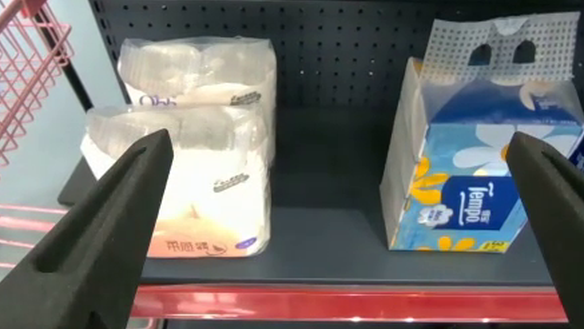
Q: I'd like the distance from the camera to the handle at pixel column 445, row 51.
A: around 35.4 cm
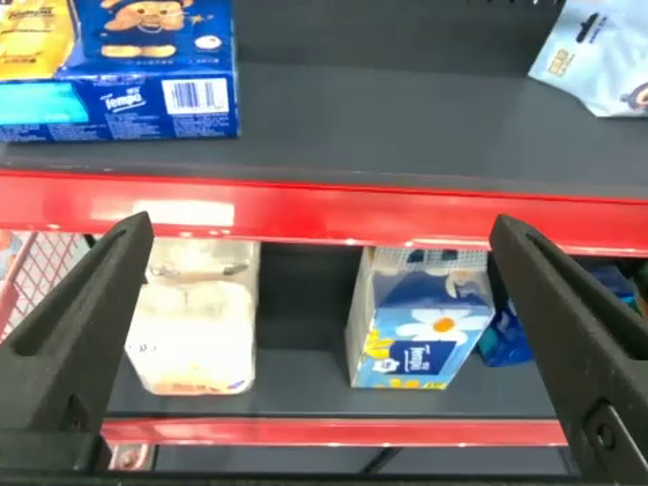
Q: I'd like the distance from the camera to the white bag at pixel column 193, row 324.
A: around 49.5 cm
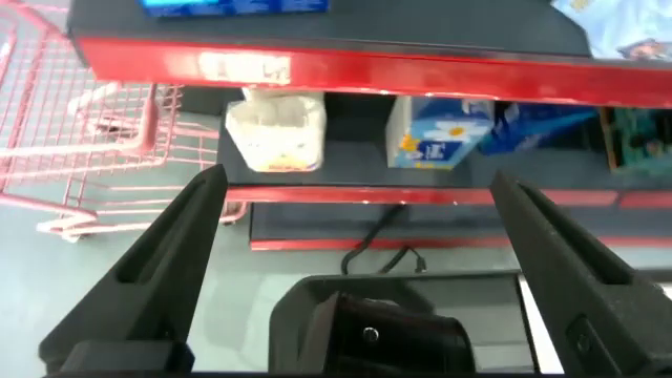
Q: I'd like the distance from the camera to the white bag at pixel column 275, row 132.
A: around 57.0 cm
